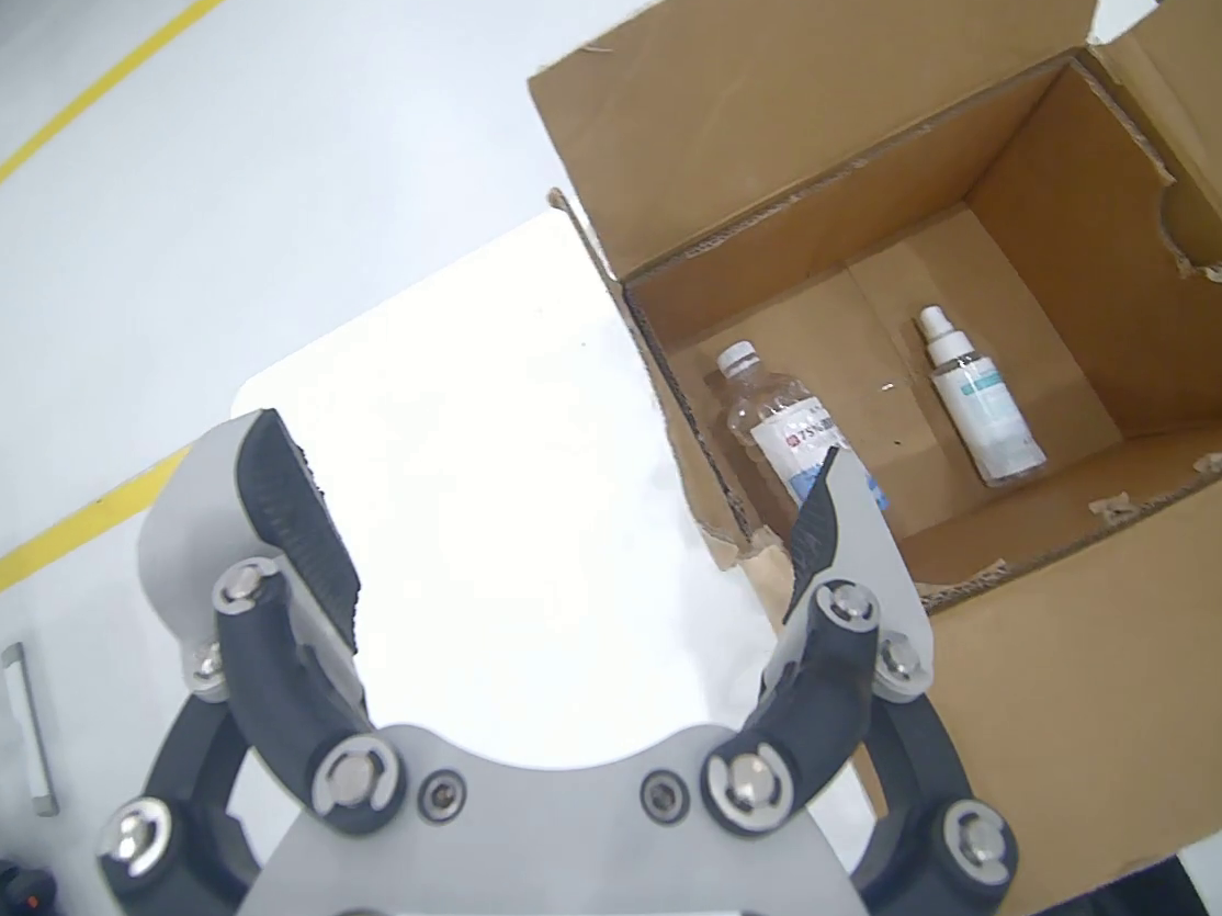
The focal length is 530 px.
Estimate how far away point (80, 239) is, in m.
1.585
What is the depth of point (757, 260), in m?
0.363
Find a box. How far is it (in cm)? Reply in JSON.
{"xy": [873, 119], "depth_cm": 27.7}
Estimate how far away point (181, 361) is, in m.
1.405
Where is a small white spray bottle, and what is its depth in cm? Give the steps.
Location: (986, 416)
Edges: (925, 307), (1019, 477)
Apparent size = √((1019 - 925)² + (477 - 307)²) = 194 px
True size ≈ 13.9 cm
Distance from the camera = focal length × true size / apparent size = 530 × 13.9 / 194 = 38.0 cm
